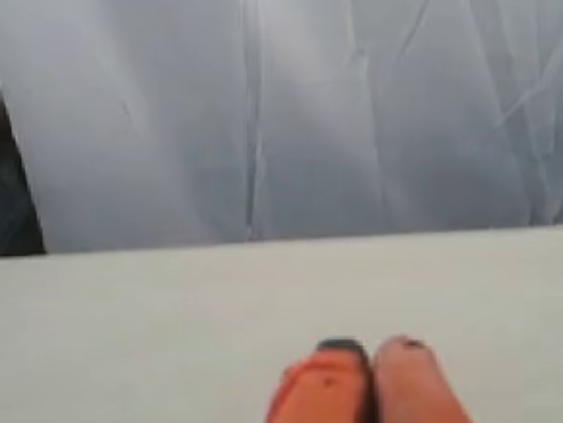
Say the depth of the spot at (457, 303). 0.638 m
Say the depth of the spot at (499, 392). 0.554 m
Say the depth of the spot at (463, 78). 0.781 m
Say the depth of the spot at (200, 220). 0.873 m
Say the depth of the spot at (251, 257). 0.726 m
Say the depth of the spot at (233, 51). 0.791 m
